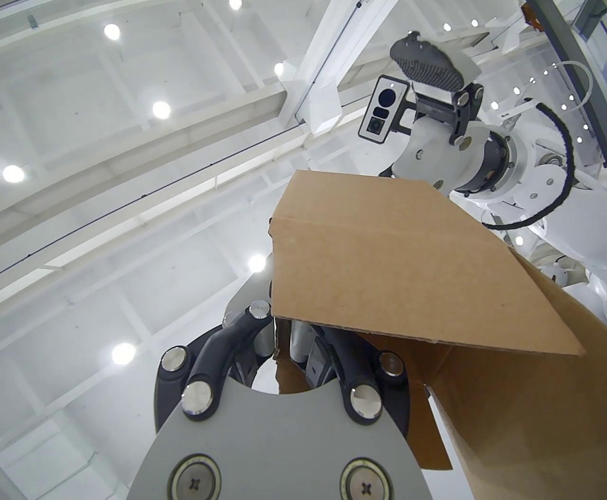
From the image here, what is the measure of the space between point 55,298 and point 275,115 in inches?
185.13

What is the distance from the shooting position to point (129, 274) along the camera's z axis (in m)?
3.465

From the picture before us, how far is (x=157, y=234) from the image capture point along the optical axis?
3.548m

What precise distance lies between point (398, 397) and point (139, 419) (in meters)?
4.935

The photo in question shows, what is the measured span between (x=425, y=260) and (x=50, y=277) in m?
5.252

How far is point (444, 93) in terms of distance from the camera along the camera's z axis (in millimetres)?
144

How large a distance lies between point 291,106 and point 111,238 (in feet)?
10.929

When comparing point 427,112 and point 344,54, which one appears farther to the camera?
point 344,54

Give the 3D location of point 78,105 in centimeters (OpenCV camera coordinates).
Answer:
(-285.3, -179.0, 285.8)

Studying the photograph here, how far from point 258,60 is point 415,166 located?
14.419 ft

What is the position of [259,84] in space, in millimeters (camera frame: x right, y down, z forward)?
(-513, -2390, 3462)

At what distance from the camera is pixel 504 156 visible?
19.3 centimetres

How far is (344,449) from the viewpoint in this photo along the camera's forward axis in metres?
0.048

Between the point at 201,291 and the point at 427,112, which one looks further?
the point at 201,291

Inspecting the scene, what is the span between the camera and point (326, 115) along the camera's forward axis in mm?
3285

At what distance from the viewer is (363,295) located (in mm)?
63

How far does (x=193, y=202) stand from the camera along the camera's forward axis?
3407mm

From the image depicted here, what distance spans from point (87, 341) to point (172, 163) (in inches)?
124.96

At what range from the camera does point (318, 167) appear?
3.866 m

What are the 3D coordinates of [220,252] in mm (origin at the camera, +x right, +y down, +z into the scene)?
(-1135, 205, 3574)

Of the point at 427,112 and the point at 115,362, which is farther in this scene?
the point at 115,362
